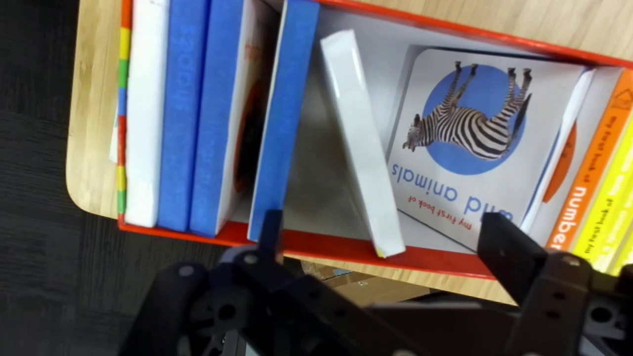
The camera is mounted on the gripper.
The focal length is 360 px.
Say whether the white book at [366, 148] is located less than 6 centimetres from the camera that shot this. Write 1 for yes and 0 for no.
0
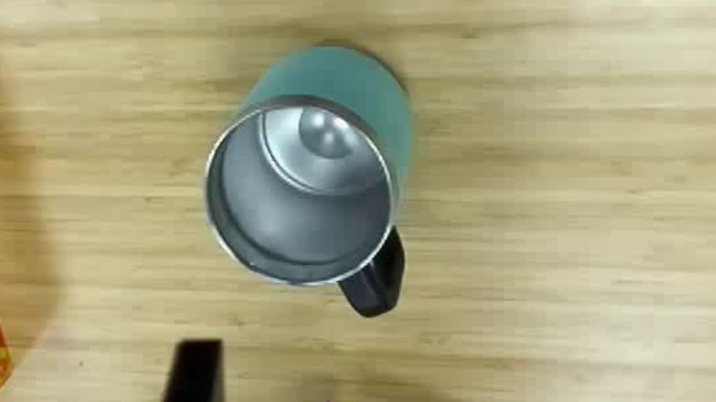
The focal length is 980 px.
Say whether the spot at [679, 35] is located less than 23 centimetres from the camera that shot this. Write 1 for yes and 0 for no.
0
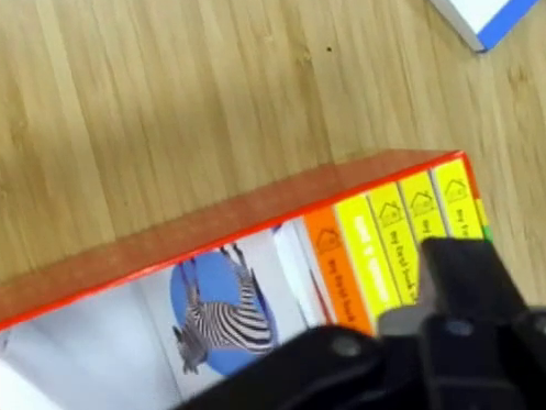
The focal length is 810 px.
Say whether the table at [54, 14] is located less than 20 centimetres from the camera that shot this. Write 1 for yes and 0 for no.
0
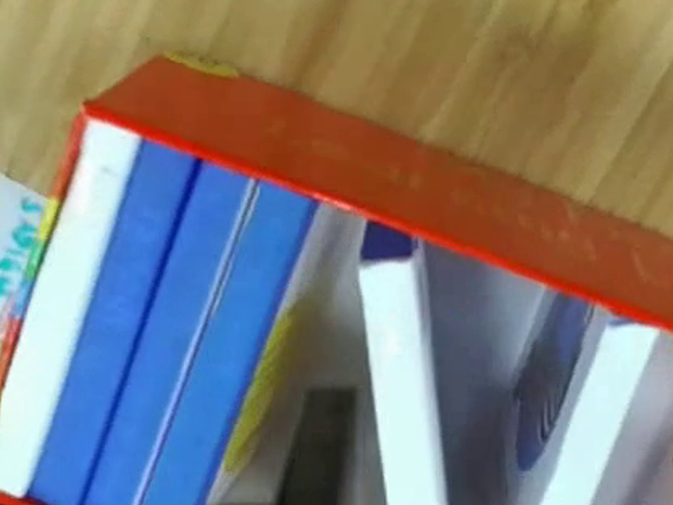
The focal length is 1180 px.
Say whether the box at [565, 254] is located less than 10 centimetres from the camera that shot this. Write 1 for yes and 0 for no.
0
